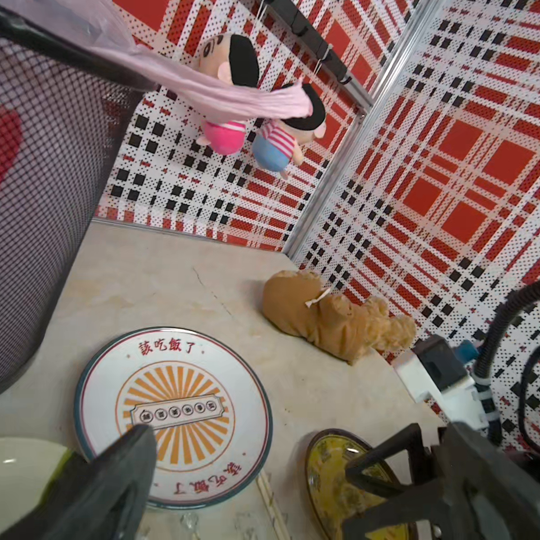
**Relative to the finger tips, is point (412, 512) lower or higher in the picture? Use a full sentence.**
Point (412, 512) is lower in the picture.

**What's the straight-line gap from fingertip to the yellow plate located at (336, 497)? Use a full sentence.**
Measured from the fingertips, the yellow plate located at (336, 497) is 31.5 centimeters away.

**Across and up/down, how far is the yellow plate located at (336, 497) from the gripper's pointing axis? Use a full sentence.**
To line the gripper up with the yellow plate located at (336, 497) in its own frame, it should move 4.3 centimeters right and 28.3 centimeters down.

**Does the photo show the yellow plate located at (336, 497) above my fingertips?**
No.

